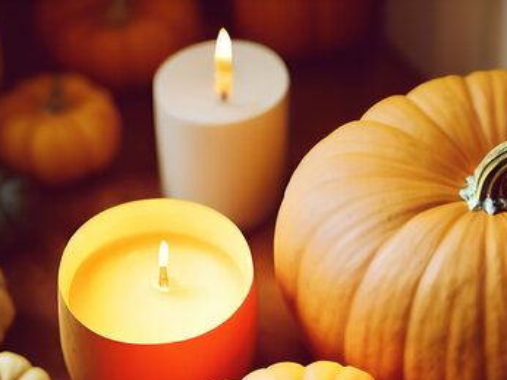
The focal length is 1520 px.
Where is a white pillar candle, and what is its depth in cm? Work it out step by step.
Location: (223, 131)
Endpoints: (210, 41), (239, 226)
Apparent size = √((239 − 210)² + (226 − 41)²) = 187 px
True size ≈ 9.5 cm
Depth = focal length × true size ÷ apparent size = 1520 × 9.5 ÷ 187 = 77.2 cm
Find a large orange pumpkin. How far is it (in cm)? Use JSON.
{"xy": [479, 273], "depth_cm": 65.2}
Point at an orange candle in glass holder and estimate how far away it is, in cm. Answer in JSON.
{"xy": [154, 310], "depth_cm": 69.8}
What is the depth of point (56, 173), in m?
0.814
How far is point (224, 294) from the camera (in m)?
0.709
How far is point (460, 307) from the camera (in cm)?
65.2
